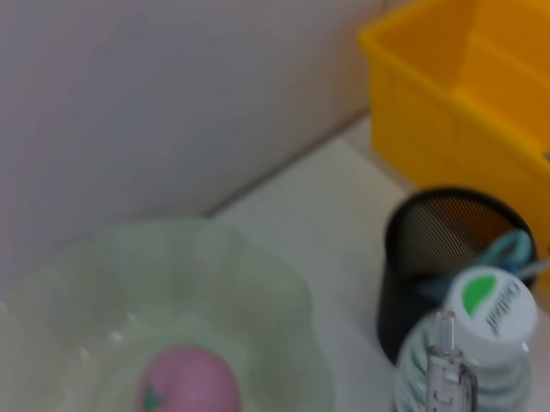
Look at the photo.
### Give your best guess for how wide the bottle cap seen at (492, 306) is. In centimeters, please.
Somewhere near 3cm.

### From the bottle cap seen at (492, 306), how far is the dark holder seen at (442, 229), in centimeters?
approx 16cm

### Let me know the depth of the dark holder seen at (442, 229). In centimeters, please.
38cm or so.

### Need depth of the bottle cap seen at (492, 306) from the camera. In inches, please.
It's 9in away.

